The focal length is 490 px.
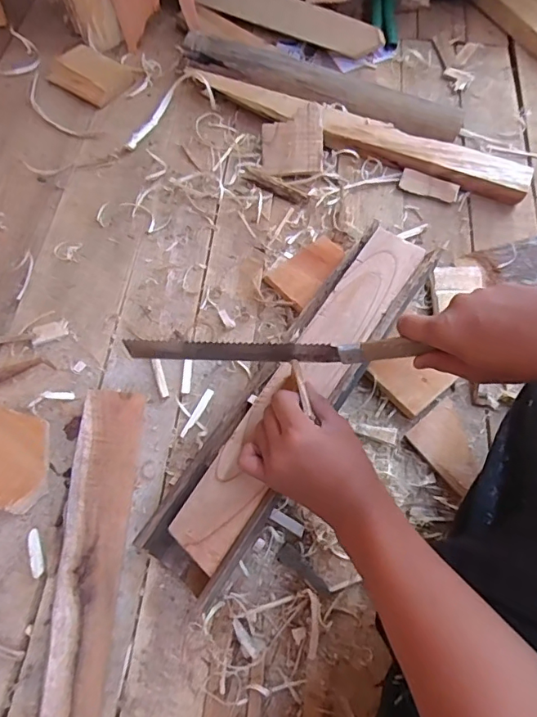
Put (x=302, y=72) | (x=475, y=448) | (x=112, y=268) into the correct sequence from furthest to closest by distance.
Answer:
(x=302, y=72)
(x=112, y=268)
(x=475, y=448)

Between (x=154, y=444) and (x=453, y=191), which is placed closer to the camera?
(x=154, y=444)

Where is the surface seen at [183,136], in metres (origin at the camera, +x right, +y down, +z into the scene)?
(-0.123, -0.323, 0.719)

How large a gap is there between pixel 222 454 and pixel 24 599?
22.4 cm

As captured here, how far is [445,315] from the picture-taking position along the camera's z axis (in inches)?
14.60

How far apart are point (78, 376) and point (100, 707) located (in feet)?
1.027

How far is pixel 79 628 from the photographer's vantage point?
0.427 meters

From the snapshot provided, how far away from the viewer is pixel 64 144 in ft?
2.356

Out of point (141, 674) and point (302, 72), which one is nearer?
point (141, 674)

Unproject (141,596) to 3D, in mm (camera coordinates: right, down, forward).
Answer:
(-118, 221, 463)

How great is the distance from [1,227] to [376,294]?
495 mm

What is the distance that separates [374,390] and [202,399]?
0.190 meters

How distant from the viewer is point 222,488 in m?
0.454

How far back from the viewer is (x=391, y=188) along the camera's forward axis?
2.212ft

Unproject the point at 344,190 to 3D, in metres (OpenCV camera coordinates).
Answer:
(0.103, -0.226, 0.664)

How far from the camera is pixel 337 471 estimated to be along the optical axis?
1.250 feet

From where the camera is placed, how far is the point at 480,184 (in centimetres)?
65.6

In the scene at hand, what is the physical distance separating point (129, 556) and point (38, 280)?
35.2 cm

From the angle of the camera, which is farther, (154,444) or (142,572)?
(154,444)

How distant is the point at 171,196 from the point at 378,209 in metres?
0.279

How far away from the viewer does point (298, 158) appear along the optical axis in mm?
680

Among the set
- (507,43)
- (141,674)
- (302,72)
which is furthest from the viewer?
(507,43)

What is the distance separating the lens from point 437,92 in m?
0.765
